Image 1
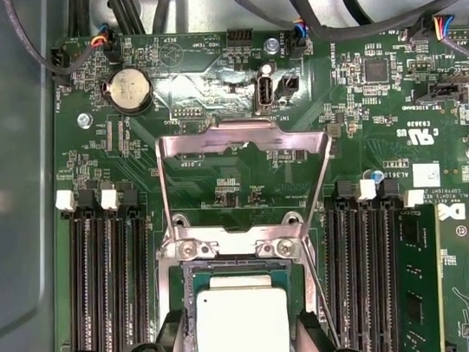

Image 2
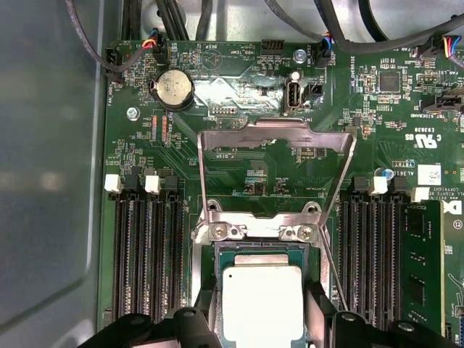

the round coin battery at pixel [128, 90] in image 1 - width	24 mm
